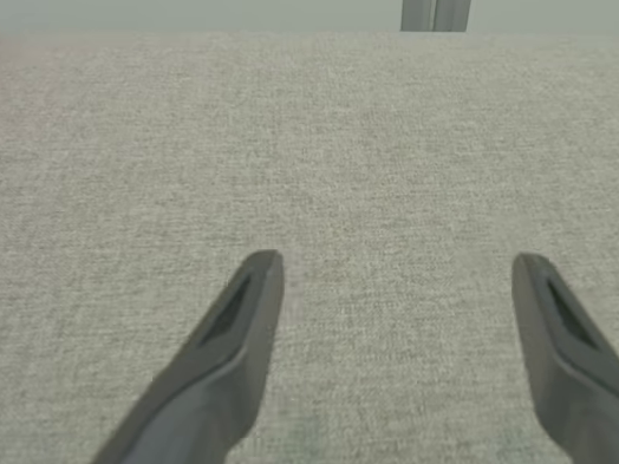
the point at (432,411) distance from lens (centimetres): 13.2
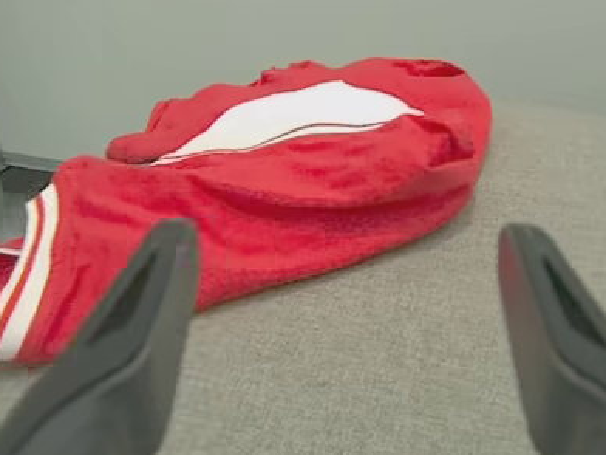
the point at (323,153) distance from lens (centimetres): 35.2
